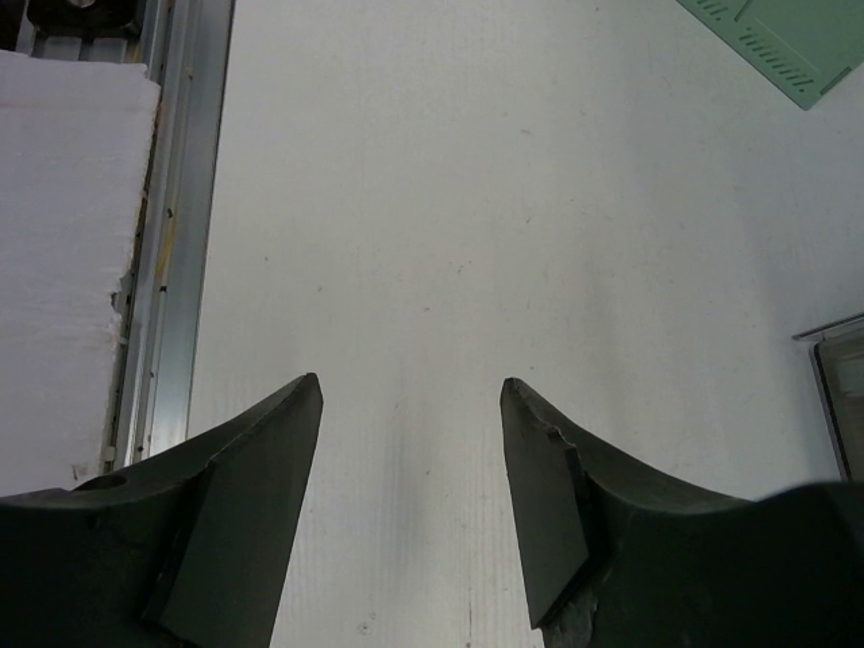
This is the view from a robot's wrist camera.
Query: What's the along-axis gap between the gripper tips and the green rack seen at [783, 41]?
Result: 30.5cm
Query: How far to the side of the end effector does the green rack seen at [783, 41] lie?
Result: right 24.8cm
